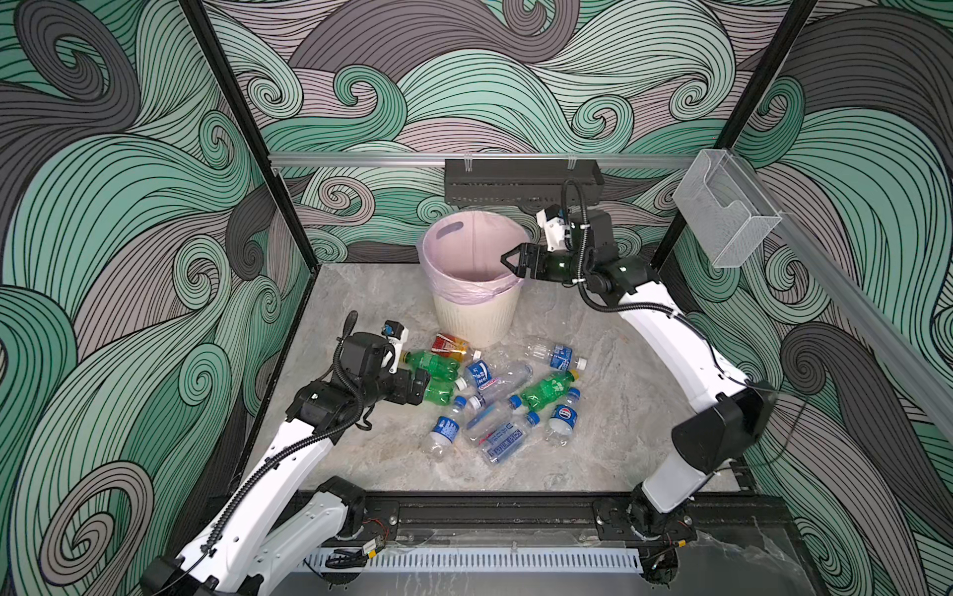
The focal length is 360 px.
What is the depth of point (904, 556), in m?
0.565
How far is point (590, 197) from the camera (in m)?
0.930
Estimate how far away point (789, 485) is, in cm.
76.6
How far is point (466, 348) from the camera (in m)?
0.972
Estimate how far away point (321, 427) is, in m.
0.479
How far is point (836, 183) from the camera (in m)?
0.666
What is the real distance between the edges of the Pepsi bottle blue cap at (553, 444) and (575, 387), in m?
0.163
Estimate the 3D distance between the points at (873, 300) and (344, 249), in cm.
128.5
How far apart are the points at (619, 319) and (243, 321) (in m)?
1.038
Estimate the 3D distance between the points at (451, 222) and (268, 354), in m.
0.636
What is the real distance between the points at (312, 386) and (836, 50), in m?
1.095
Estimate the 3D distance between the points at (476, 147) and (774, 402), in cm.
82.0
